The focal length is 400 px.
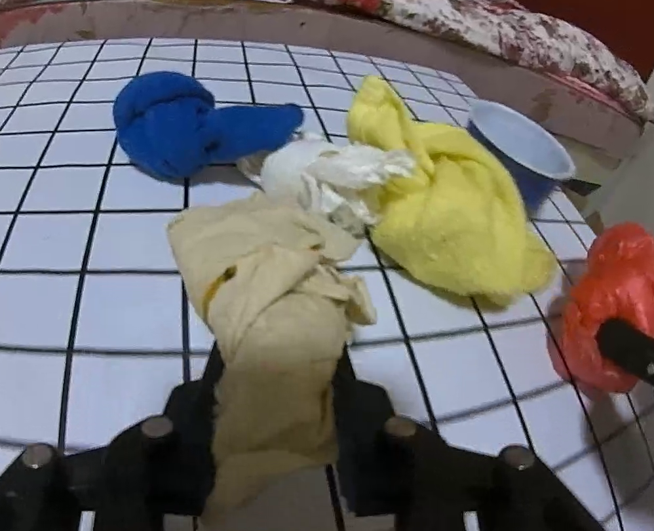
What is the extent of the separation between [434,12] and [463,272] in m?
0.434

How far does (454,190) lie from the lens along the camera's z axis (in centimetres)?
16.1

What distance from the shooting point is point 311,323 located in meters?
0.102

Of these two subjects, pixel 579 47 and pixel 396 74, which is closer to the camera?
pixel 396 74

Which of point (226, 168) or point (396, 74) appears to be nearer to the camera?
point (226, 168)

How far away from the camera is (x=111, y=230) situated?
0.541ft

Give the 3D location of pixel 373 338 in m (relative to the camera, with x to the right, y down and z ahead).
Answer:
(0.020, 0.030, 0.165)

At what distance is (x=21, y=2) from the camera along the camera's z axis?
268mm

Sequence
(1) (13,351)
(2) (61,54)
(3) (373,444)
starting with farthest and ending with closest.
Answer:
1. (2) (61,54)
2. (1) (13,351)
3. (3) (373,444)

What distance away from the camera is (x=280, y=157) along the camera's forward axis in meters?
0.183

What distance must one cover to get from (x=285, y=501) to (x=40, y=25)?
1.604ft

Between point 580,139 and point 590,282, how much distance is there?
0.706 meters

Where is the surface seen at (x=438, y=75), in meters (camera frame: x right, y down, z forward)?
(0.134, -0.214, 0.413)

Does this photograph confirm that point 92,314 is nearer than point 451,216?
Yes

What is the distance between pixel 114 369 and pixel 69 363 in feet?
0.059

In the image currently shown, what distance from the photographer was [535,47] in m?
0.513

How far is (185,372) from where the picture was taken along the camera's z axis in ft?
0.440

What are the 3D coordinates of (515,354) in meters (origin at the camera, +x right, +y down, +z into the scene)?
(0.092, 0.043, 0.177)

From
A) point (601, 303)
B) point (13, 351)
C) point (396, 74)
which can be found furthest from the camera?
point (396, 74)

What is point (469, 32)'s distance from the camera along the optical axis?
1.497ft

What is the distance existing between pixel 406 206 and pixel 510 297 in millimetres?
68

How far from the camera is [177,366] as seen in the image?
0.135 m

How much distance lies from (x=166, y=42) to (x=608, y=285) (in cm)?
39.3
